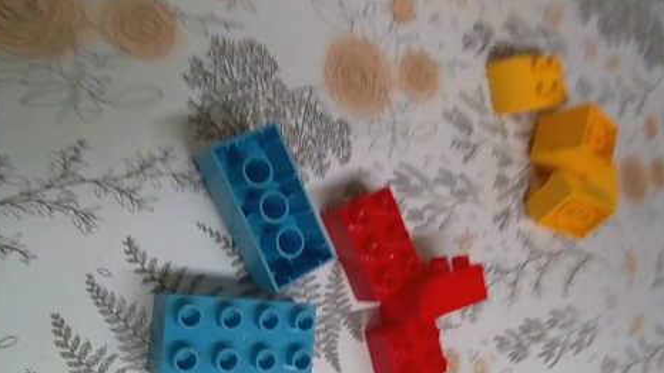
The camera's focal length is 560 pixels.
Input: What is the length of the blue lego at (254, 184) at its widest or tallest, whichever is longer? (Unit: cm)
Output: 6.3
Input: How far does the camera sit from the red lego at (368, 234)? (Unit: cm)
Output: 25.9
Input: Give me the depth of the blue lego at (254, 184). (Unit: cm)
Output: 22.5
Input: Tell me how wide the blue lego at (254, 184) is. (Unit: cm)
Output: 3.5
Input: Teleop here, how wide is the red lego at (368, 234) so I can set the jaws? (Unit: cm)
Output: 3.5
